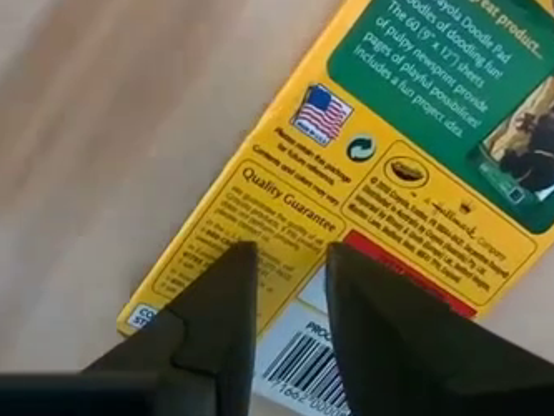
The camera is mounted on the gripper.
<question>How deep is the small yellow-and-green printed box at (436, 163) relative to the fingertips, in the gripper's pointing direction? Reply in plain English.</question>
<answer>Around 1.1 centimeters to go.</answer>
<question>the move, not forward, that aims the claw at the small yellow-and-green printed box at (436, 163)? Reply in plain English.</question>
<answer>You'd go 3.1 centimeters right and 1.7 centimeters up.</answer>
